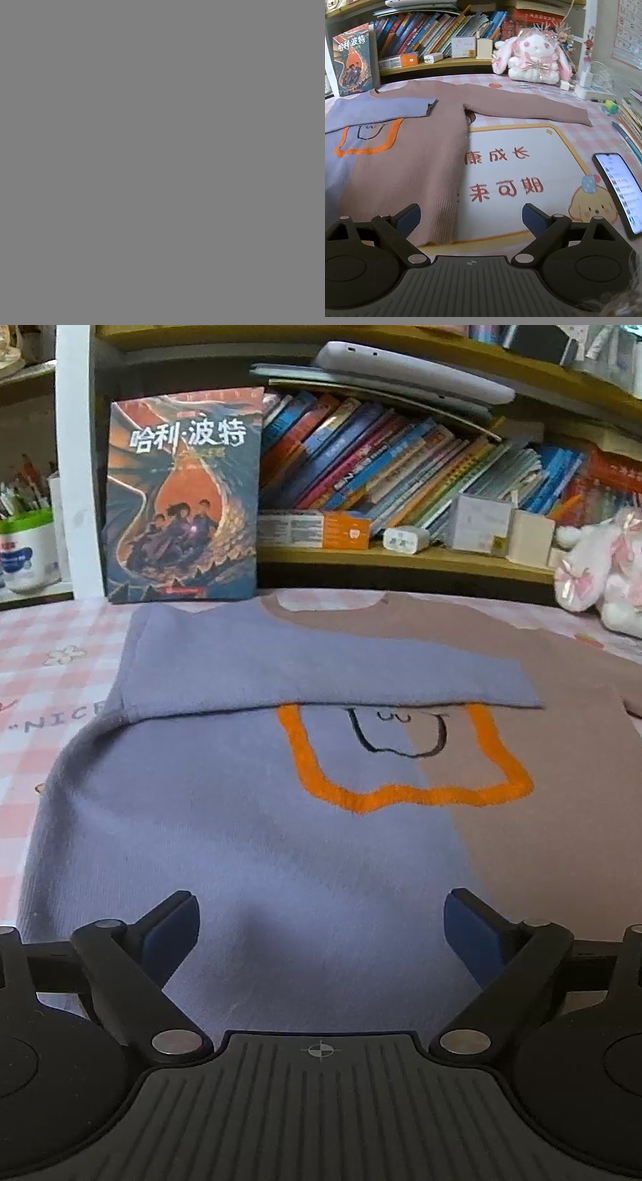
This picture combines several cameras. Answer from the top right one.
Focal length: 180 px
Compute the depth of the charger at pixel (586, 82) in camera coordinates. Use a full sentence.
Relative to the camera, the charger at pixel (586, 82) sits at a depth of 44.6 cm.

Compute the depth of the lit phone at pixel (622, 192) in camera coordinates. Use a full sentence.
Relative to the camera, the lit phone at pixel (622, 192) sits at a depth of 21.2 cm.

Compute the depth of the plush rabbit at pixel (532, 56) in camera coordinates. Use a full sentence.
Relative to the camera, the plush rabbit at pixel (532, 56) sits at a depth of 45.4 cm.

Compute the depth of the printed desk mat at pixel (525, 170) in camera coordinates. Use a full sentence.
Relative to the camera, the printed desk mat at pixel (525, 170) sits at a depth of 25.4 cm.

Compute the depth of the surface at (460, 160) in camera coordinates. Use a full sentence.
Relative to the camera, the surface at (460, 160) sits at a depth of 25.7 cm.

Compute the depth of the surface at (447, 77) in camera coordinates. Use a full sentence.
Relative to the camera, the surface at (447, 77) sits at a depth of 52.2 cm.

